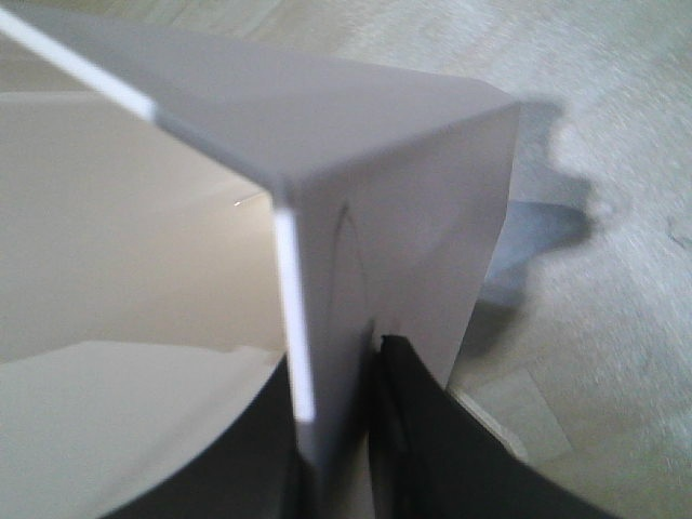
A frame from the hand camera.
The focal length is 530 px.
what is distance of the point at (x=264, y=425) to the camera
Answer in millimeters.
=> 82 mm.
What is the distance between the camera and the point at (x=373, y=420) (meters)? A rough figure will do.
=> 0.11 m.
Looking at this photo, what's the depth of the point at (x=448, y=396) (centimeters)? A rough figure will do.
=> 9 cm.
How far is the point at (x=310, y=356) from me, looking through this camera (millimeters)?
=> 92 mm.
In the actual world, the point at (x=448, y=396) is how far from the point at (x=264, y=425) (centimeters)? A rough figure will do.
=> 3 cm.
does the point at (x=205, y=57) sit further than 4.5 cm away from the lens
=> Yes.
